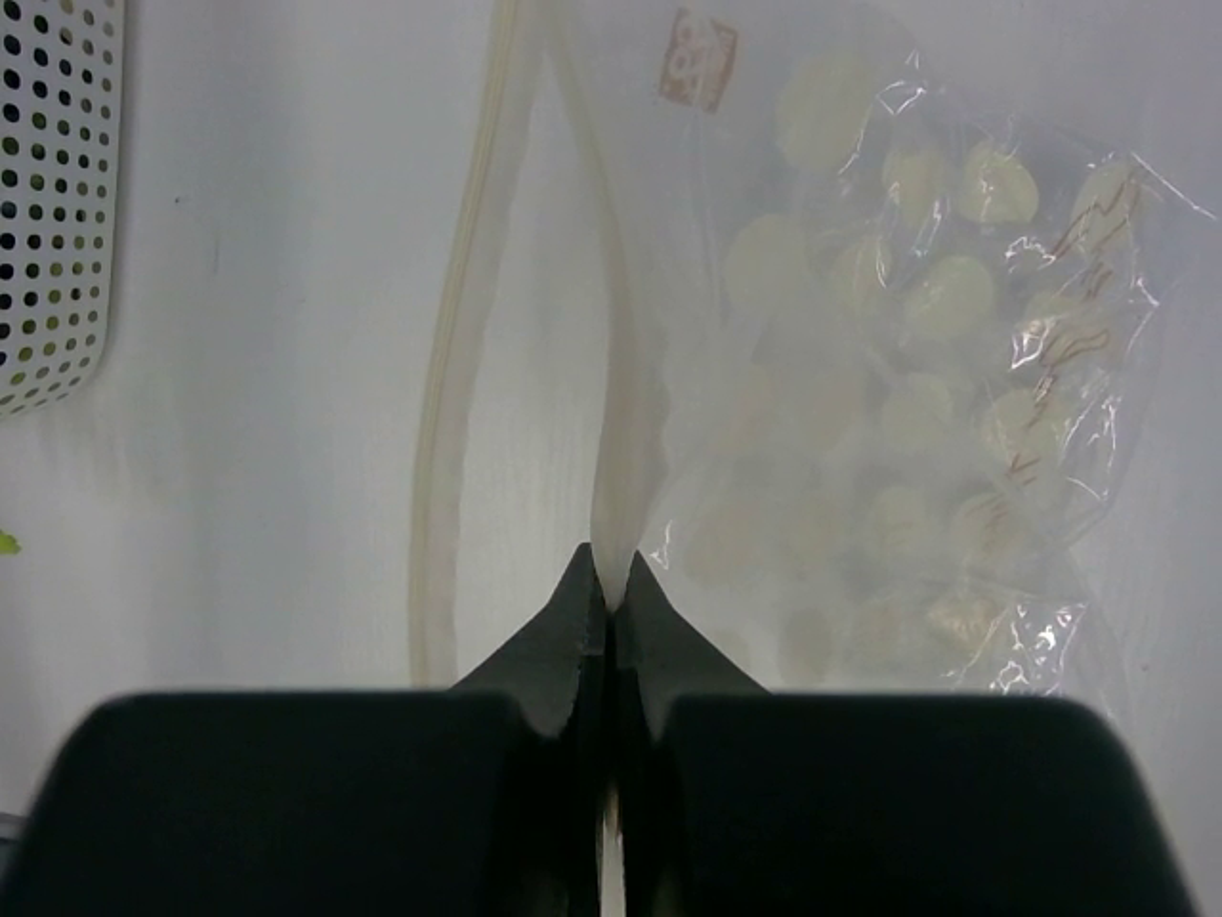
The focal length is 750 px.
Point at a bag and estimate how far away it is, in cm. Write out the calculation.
Location: (799, 306)
Edges: (437, 334), (1153, 362)
Span in the image = √((1153 - 437)² + (362 - 334)²) = 717 px
Actual span ≈ 28.2 cm
Depth = focal length × actual span / span in the image = 750 × 28.2 / 717 = 29.5 cm
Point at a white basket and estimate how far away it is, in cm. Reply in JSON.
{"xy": [62, 52], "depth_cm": 29.0}
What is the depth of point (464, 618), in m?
0.347
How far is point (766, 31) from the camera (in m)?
0.280
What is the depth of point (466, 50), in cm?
30.3
